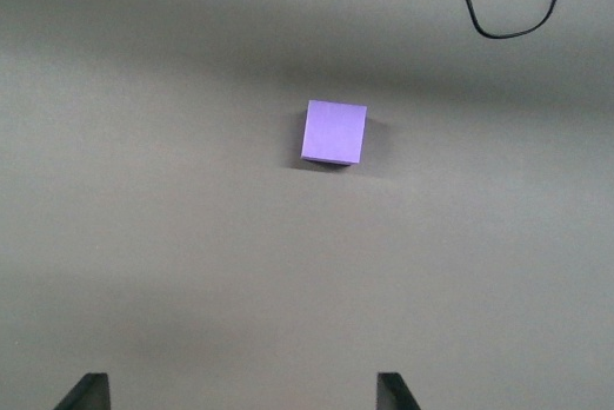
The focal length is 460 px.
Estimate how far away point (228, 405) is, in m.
0.58
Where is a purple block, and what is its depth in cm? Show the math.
Location: (335, 125)
Endpoints: (305, 128), (363, 136)
Apparent size = sqrt((363 - 305)**2 + (136 - 128)**2) = 59 px
Real size ~ 6.2 cm
Depth = focal length * real size / apparent size = 460 * 6.2 / 59 = 48.3 cm
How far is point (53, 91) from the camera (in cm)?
55.8
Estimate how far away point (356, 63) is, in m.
0.53
